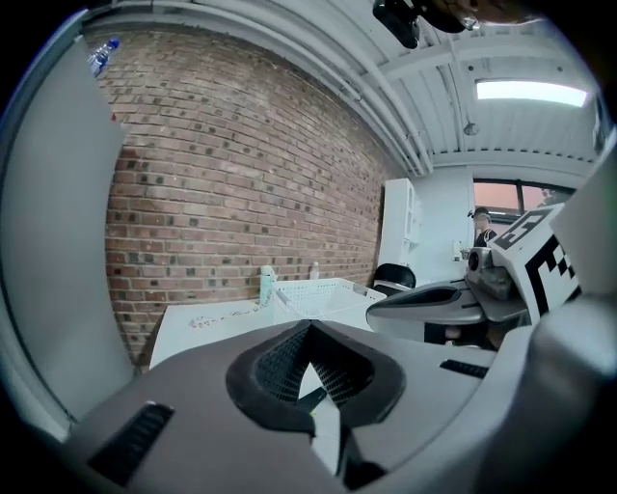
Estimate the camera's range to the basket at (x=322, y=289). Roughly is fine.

About 63 cm.

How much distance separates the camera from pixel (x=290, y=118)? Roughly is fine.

About 77 cm.

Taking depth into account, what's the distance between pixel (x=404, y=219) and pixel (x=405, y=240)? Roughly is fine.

About 23 cm.

